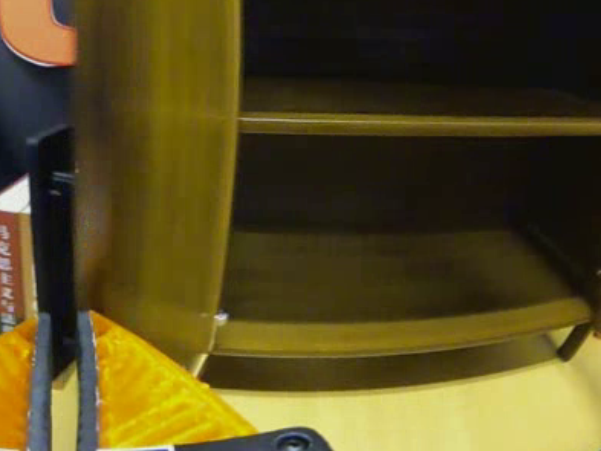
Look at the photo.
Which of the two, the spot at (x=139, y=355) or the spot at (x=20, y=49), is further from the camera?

spot at (x=20, y=49)

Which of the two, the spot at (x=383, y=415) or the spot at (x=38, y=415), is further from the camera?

spot at (x=383, y=415)

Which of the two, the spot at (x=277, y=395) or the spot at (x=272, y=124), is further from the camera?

spot at (x=277, y=395)

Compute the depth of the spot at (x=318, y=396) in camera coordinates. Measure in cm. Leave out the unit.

59.2

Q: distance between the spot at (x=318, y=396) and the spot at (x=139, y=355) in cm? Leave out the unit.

52.4

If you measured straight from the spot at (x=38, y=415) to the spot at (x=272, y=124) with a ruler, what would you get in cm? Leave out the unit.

30.7

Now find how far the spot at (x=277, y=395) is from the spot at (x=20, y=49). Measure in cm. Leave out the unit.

70.9

